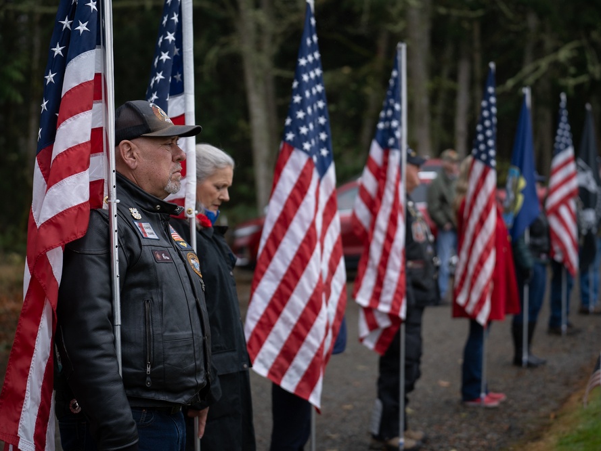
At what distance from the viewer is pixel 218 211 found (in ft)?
14.2

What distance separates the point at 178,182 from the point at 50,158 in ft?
1.76

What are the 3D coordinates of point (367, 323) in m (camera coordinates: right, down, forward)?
(0.53, 0.76, 6.00)

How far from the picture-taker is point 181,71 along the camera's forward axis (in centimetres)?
423

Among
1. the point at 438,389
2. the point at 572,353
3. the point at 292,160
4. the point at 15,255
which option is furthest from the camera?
the point at 15,255

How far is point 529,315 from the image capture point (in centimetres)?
872

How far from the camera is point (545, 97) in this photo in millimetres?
22350

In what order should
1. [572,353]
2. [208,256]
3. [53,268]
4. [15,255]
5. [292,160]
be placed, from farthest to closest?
[15,255], [572,353], [292,160], [208,256], [53,268]

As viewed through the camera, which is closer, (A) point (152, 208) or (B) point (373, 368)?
(A) point (152, 208)

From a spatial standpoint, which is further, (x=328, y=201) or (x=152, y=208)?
(x=328, y=201)

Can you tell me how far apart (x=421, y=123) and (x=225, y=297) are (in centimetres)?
1386

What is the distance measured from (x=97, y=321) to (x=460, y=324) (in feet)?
29.8

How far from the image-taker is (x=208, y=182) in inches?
168

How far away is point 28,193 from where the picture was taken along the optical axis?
17.3 m

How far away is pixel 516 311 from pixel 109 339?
5.73 meters

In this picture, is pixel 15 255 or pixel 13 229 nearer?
pixel 15 255

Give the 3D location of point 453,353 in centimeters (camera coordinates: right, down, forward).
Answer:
(186, 156, 936)

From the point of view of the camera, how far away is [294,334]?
4.94m

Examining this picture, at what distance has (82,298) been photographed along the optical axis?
277cm

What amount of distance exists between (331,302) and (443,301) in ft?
25.3

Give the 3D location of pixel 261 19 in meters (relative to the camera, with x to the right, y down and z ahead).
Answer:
(-0.86, -4.54, 16.99)

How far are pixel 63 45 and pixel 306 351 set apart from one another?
258cm

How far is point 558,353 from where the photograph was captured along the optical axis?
9.19m
